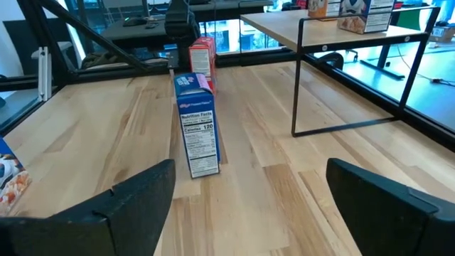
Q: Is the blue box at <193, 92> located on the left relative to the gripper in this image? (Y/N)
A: Y
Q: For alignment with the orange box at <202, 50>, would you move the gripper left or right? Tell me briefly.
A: Left for the orange box at <202, 50>.
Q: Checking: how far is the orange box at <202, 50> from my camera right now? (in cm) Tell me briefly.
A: 46 cm, roughly.
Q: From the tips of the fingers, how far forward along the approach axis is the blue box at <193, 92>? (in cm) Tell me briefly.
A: Approx. 16 cm.
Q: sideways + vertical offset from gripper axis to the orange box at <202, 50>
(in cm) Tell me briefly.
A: Go 7 cm to the left and 4 cm up.
